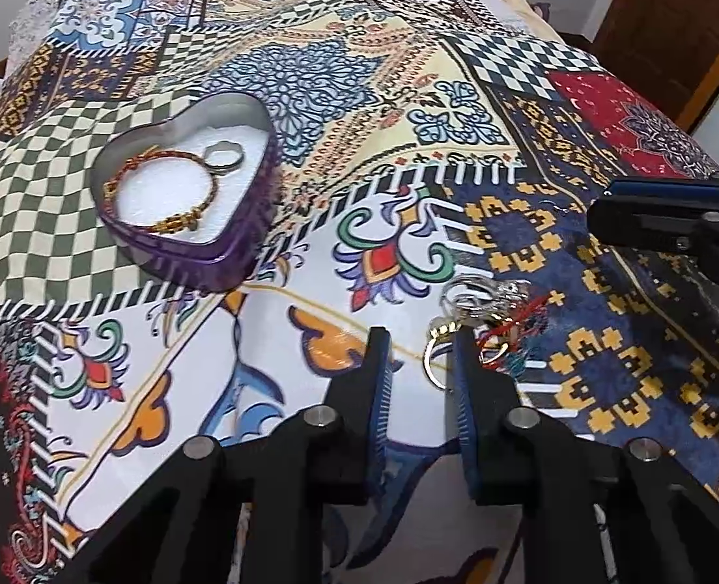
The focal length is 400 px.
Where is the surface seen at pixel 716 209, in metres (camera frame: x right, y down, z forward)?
(0.106, -0.021, 0.083)

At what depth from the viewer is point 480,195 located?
0.535 feet

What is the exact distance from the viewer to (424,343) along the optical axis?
0.13m

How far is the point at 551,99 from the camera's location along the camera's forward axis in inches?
9.29

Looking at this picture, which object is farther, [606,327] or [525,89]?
[525,89]

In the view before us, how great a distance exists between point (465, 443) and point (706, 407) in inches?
3.60

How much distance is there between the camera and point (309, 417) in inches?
3.17

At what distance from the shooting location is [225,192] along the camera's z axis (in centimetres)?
16.9

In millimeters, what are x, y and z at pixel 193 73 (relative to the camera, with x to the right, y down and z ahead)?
(-142, -168, 270)

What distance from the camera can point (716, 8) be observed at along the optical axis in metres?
0.81

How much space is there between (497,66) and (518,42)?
3.40 inches

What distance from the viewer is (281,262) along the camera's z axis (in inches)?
6.38

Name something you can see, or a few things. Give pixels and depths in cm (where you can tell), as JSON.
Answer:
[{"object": "red-gold bracelet", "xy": [162, 195]}, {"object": "purple heart-shaped tin", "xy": [208, 269], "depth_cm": 15.9}, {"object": "silver ring", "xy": [225, 158]}]

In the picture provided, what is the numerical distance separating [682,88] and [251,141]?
1920mm

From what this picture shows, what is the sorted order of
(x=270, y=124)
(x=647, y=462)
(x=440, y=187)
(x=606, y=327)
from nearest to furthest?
(x=647, y=462) → (x=606, y=327) → (x=440, y=187) → (x=270, y=124)

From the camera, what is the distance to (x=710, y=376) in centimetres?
9.8

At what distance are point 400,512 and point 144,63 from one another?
41.7 cm

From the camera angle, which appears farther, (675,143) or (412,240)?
(675,143)
